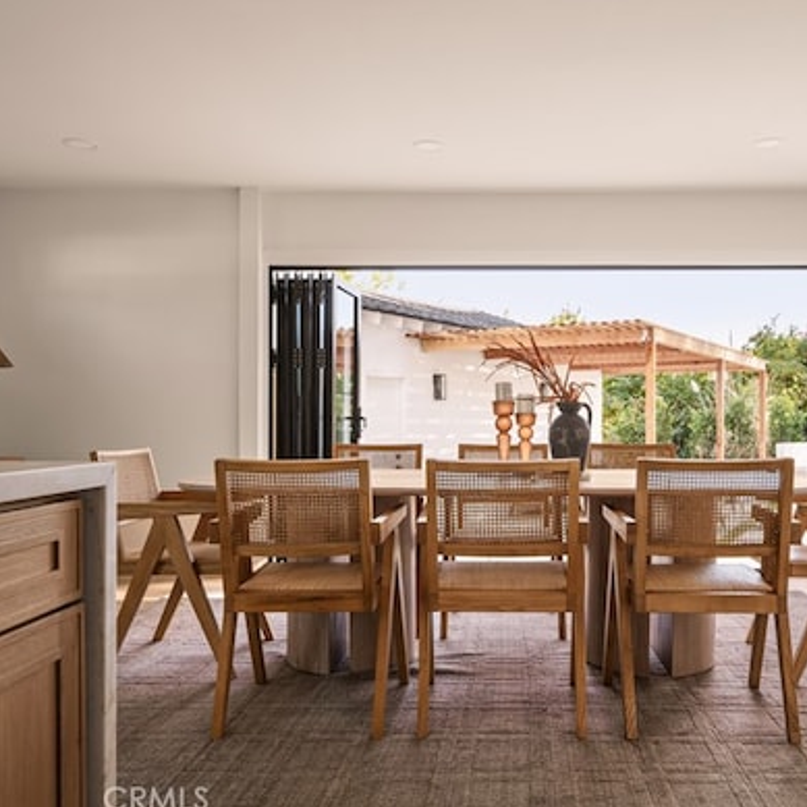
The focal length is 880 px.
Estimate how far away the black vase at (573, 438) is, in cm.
342.8
